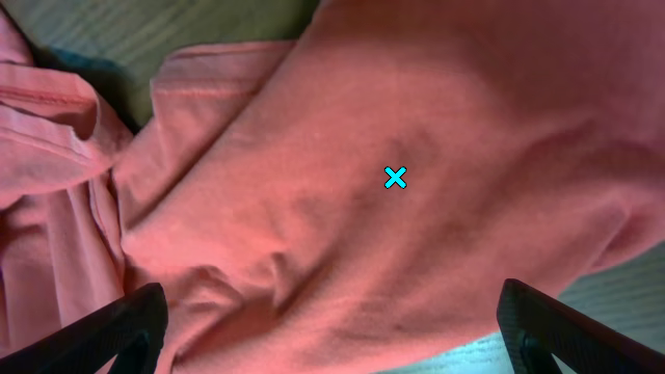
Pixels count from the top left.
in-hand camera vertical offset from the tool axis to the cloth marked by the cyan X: Up by 0.01 m.
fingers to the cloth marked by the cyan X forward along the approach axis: 0.07 m.
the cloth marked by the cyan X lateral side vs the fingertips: Right.
